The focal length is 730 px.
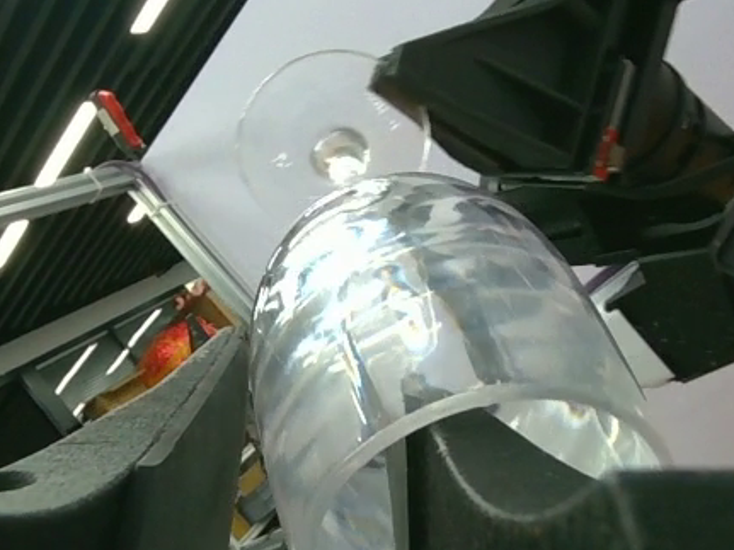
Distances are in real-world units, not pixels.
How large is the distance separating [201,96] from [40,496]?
949 millimetres

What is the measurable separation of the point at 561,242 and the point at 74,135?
3064 mm

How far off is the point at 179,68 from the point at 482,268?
11.296 feet

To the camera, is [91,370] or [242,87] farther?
[91,370]

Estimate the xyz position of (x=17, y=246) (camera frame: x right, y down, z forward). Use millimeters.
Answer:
(-1769, -147, 3637)

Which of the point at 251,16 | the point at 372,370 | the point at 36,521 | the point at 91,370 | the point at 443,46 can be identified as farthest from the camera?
the point at 91,370

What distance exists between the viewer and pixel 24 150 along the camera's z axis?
2.90 metres

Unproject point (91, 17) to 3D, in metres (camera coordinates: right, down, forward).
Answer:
(-0.990, -0.922, 2.552)

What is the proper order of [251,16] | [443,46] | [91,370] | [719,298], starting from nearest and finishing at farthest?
1. [443,46]
2. [719,298]
3. [251,16]
4. [91,370]

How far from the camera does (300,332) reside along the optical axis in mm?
128

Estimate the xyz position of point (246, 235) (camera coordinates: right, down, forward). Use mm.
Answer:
(-165, -54, 991)

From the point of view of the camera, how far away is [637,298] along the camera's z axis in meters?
0.37

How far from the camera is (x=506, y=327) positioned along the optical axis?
116 mm

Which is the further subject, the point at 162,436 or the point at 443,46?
the point at 443,46

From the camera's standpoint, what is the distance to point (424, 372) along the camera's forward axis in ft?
0.36

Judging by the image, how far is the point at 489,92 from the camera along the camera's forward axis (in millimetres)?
264

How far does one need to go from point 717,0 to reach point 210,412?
0.74 meters

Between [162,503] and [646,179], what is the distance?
0.995 feet

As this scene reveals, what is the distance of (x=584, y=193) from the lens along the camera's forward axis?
1.240 feet

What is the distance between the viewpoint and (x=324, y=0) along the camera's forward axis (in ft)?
2.76

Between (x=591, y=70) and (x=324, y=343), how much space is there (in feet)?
0.66

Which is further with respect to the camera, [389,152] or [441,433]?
[389,152]

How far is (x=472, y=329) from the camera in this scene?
115 mm
